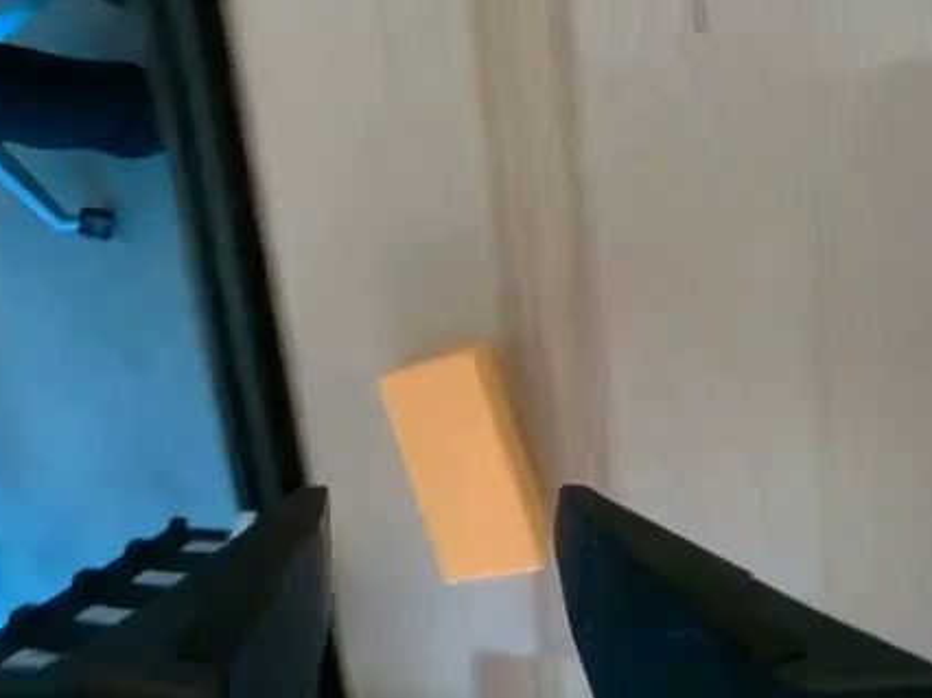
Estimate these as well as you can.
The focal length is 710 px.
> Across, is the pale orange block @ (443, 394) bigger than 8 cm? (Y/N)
N
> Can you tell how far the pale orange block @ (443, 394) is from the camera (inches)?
The distance from the camera to the pale orange block @ (443, 394) is 8 in.
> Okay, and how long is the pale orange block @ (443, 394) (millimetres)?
The length of the pale orange block @ (443, 394) is about 64 mm.
